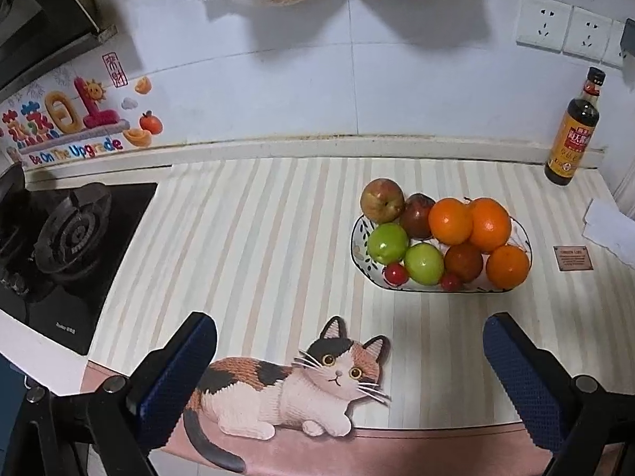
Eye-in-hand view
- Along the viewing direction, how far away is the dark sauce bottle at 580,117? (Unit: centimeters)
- Approximately 43.7 centimeters.
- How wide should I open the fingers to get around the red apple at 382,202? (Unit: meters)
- Approximately 0.062 meters.
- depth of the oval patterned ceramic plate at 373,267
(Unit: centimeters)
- Somewhere near 46.3 centimeters.
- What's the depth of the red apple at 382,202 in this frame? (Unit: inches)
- Depth: 17.8 inches.
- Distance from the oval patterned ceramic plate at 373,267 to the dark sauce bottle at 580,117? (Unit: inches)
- They're about 17.1 inches apart.
